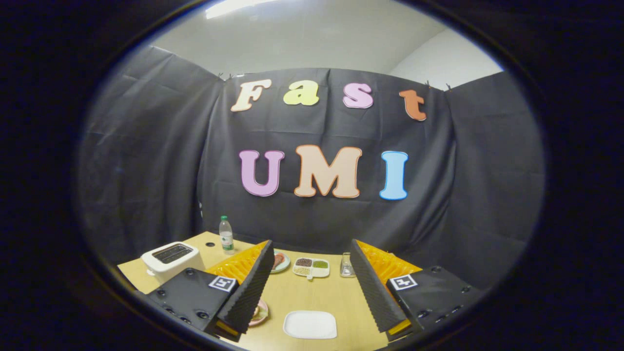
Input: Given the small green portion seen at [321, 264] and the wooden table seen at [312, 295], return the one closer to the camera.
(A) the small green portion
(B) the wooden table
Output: B
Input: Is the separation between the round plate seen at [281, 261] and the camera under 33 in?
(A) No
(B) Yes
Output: B
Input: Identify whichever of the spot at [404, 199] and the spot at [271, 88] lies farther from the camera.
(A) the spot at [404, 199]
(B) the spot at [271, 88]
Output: B
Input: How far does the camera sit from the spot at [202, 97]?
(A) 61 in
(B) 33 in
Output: B
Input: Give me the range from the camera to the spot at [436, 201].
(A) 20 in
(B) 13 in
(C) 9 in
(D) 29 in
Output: D
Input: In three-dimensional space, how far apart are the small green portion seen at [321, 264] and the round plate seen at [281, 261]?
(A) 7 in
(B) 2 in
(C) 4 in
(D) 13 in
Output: A
